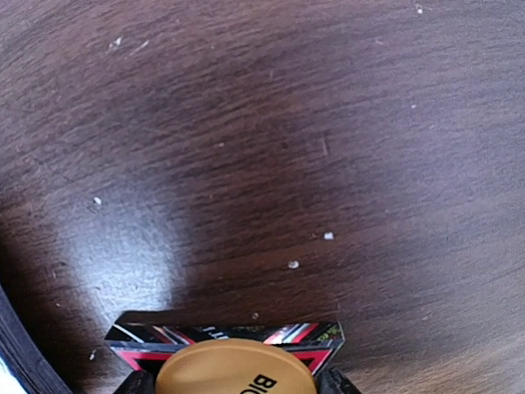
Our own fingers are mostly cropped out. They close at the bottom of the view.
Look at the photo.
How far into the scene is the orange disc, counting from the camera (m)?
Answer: 0.083 m.
